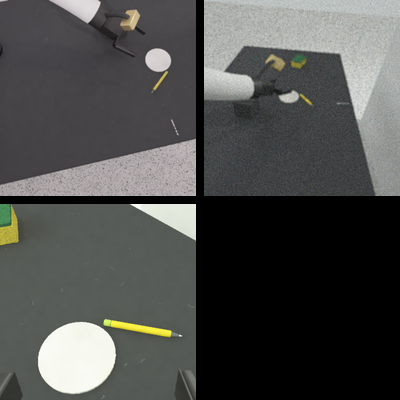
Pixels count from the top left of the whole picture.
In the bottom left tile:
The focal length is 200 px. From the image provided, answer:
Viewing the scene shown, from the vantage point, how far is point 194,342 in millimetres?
233

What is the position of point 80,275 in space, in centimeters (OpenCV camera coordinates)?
(-2.6, -4.0, 32.3)

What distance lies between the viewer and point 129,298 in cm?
28.5

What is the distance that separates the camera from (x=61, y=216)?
0.450 metres

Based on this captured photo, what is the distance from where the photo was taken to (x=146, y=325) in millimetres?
254

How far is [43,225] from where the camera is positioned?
430mm

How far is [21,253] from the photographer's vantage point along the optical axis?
0.371 metres

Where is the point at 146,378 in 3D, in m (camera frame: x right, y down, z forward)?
(0.051, 0.081, 0.210)

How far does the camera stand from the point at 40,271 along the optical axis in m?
0.336

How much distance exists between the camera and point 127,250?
35.8 cm
